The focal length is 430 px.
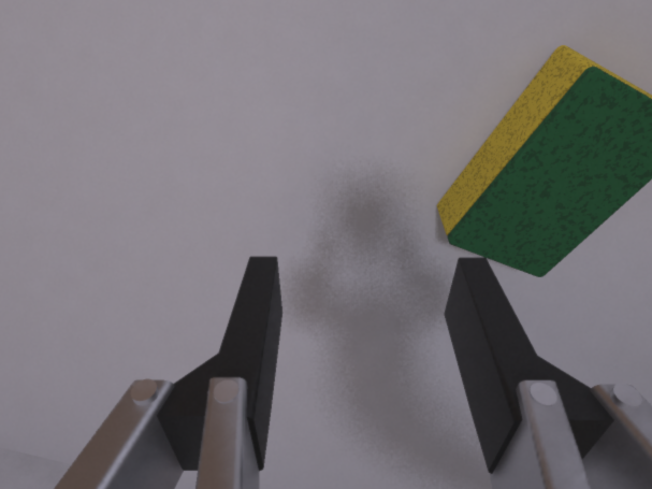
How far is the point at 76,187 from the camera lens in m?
0.266

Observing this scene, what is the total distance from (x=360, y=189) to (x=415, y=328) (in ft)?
0.487

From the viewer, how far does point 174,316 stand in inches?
13.69

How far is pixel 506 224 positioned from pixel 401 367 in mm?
204

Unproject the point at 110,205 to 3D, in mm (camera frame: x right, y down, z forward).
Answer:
(-140, -25, 275)

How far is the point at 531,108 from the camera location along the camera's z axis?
21.4 centimetres

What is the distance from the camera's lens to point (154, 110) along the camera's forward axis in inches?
9.16

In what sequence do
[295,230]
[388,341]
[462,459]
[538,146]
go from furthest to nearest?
[462,459], [388,341], [295,230], [538,146]

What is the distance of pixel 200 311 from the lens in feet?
1.126

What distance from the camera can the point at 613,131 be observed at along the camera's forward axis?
0.660 feet

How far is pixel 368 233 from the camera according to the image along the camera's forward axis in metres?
0.291

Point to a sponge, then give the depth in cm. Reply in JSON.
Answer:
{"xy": [556, 166], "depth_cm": 21.3}

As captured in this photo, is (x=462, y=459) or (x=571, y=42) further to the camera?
(x=462, y=459)

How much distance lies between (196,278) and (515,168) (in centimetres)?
22.8

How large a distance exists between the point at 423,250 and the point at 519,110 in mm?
113

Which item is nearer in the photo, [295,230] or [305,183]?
[305,183]

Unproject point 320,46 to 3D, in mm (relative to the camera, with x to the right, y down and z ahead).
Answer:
(-3, -98, 211)

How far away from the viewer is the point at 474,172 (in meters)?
0.244
